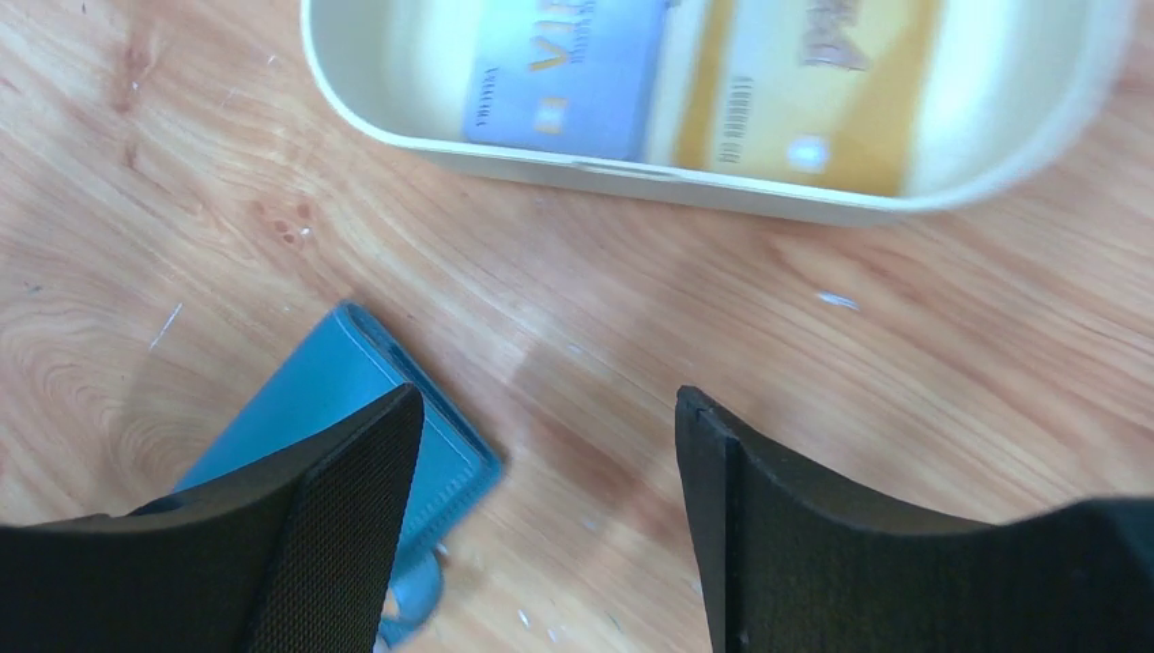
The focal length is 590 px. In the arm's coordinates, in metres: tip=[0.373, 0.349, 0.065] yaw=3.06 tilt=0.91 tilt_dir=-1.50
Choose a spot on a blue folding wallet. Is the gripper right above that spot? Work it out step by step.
Blue folding wallet: pixel (350, 363)
Spot straight below the gripper: (577, 388)
Gap right in the picture: about -0.071 m
Gap up in the picture: about 0.007 m
Picture right, in the arm's axes = (cos(yaw), sin(yaw)) = (cos(3.06), sin(3.06)) = (-0.997, 0.082)
Picture up, in the arm's axes = (-sin(yaw), cos(yaw)) = (-0.082, -0.997)
Move = gap right * picture right + gap up * picture up = -0.071 * (-0.997, 0.082) + 0.007 * (-0.082, -0.997) = (0.070, -0.013) m
Goal = tip + move = (0.373, 0.349) + (0.070, -0.013) = (0.443, 0.336) m
Length of the move = sqrt(0.070^2 + (-0.013)^2) = 0.071 m
Lined up (within 0.02 m)? 0.071 >= 0.02, so no
